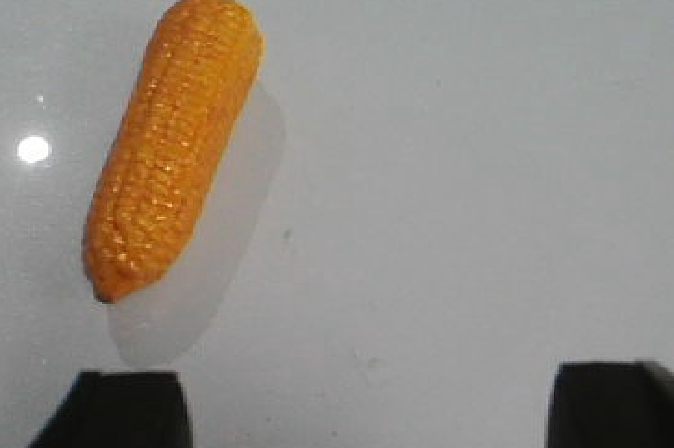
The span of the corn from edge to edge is 0.039 meters.
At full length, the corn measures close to 0.130 meters.
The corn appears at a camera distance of 0.358 meters.
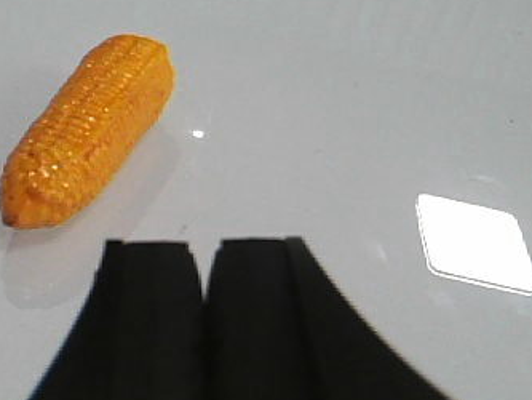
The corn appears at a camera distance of 0.327 meters.
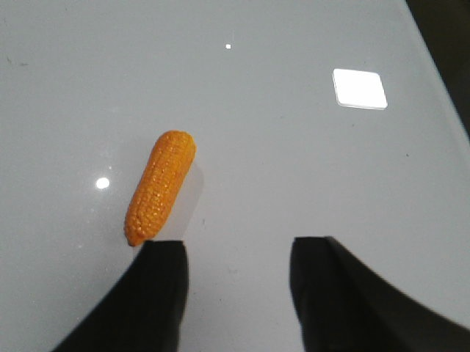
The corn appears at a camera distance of 0.371 meters.
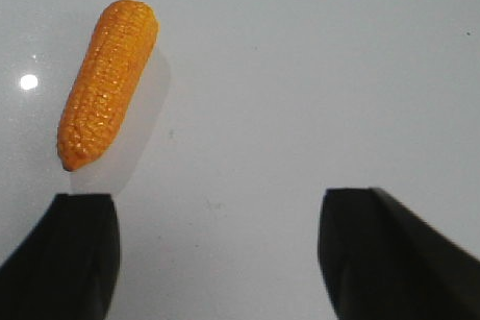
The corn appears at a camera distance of 0.362 meters.
